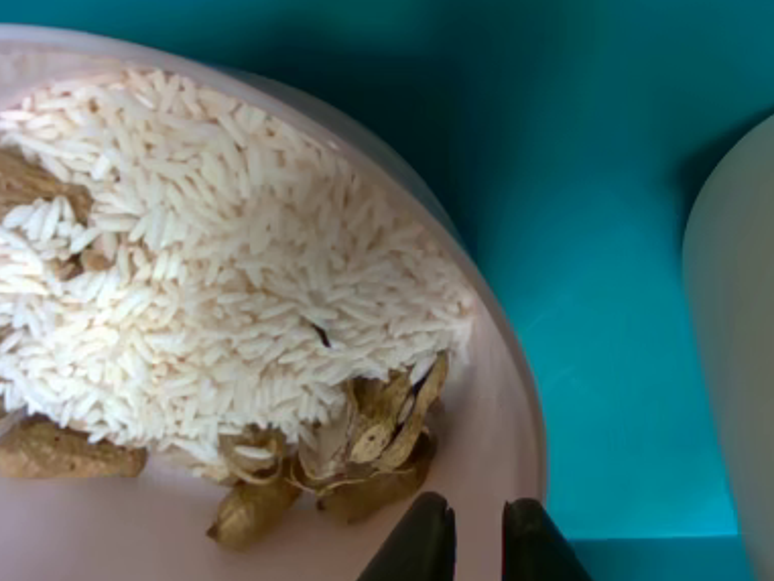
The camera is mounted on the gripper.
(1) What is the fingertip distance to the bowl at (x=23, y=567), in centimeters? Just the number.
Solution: 9.4
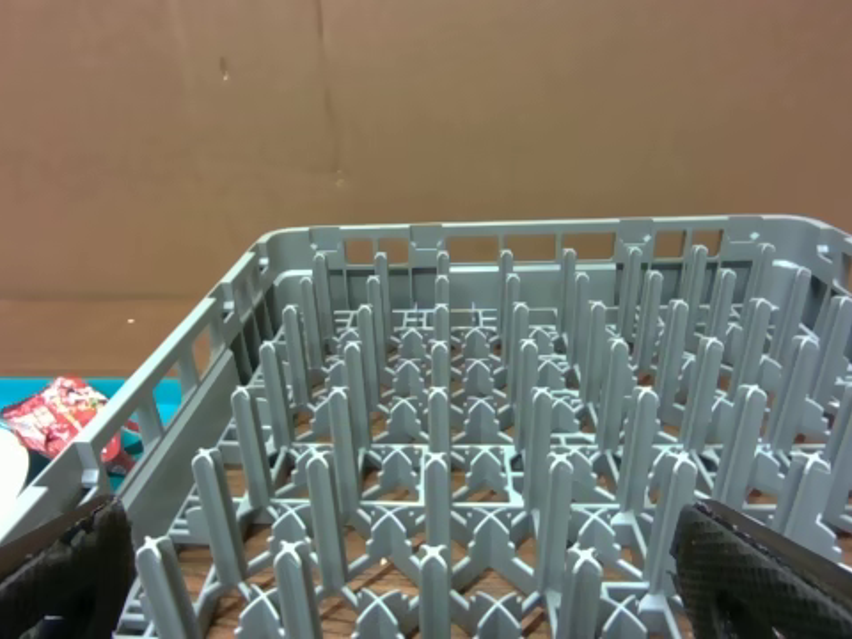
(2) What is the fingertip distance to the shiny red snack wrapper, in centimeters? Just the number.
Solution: 40.5
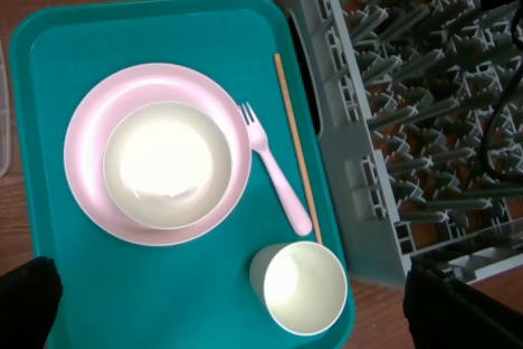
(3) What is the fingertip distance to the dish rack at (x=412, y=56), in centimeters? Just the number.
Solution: 44.6
